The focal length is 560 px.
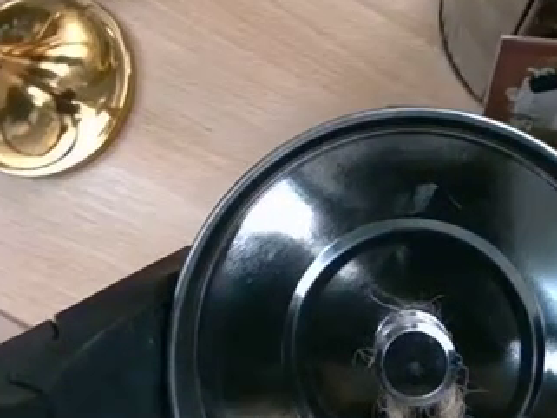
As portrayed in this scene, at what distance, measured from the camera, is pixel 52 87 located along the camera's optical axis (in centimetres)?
20.3

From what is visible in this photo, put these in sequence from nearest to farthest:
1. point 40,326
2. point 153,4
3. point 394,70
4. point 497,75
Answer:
1. point 40,326
2. point 497,75
3. point 394,70
4. point 153,4

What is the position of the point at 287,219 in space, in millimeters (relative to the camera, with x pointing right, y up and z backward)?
(2, -1, -86)

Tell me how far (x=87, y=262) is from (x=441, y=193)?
152 millimetres

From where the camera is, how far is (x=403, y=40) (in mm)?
184

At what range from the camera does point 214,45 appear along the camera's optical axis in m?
0.199

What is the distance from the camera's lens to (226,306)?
8.7 cm

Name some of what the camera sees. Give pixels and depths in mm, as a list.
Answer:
- silver lidded tin (405, 274): 83 mm

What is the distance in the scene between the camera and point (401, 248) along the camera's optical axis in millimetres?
83

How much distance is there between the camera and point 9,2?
21.1 centimetres

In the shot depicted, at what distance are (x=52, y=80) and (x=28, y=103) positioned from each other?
0.012 metres

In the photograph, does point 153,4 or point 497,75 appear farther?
point 153,4

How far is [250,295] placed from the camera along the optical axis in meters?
0.087

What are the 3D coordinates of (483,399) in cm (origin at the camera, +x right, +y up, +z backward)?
(3.0, -2.8, -8.0)

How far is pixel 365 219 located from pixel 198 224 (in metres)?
0.119

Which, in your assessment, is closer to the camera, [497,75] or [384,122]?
[384,122]

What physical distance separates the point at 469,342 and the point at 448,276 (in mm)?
10

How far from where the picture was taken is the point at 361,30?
0.616ft
